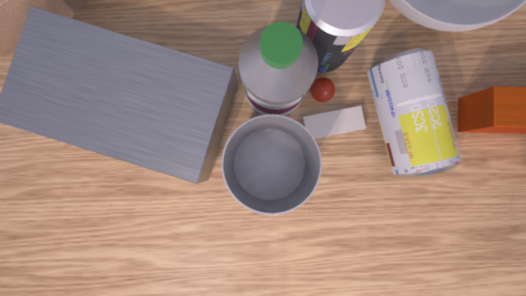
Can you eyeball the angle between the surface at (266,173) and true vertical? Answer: approximately 90°
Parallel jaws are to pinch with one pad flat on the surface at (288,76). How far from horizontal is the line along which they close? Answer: approximately 33°
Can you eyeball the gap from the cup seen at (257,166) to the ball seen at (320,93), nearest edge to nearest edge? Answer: approximately 4.6 centimeters
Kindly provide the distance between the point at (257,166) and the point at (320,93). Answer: approximately 10.7 centimeters
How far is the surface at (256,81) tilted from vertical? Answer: approximately 33°
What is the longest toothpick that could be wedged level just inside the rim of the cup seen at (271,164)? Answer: approximately 8.2 centimeters
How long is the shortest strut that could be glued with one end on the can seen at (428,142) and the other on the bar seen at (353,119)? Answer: approximately 1.5 centimeters
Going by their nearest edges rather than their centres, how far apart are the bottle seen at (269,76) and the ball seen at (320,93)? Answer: approximately 0.7 centimeters
